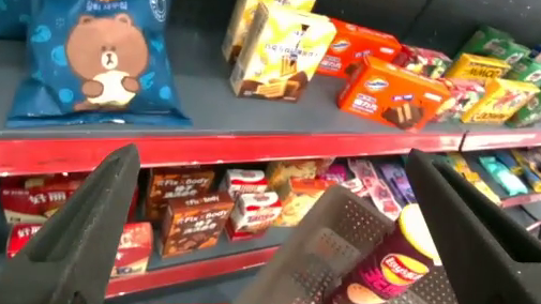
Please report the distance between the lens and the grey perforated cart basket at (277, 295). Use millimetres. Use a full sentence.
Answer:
The grey perforated cart basket at (277, 295) has a depth from the camera of 472 mm.
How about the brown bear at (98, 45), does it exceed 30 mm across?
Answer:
Yes.
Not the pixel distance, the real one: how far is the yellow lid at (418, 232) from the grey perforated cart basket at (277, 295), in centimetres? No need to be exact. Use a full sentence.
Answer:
In the real scene, the yellow lid at (418, 232) and the grey perforated cart basket at (277, 295) are separated by 21 cm, point to point.
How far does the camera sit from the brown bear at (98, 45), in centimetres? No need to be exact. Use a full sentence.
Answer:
The distance between the lens and the brown bear at (98, 45) is 35 cm.
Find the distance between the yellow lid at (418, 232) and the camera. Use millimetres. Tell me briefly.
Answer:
The depth of the yellow lid at (418, 232) is 357 mm.
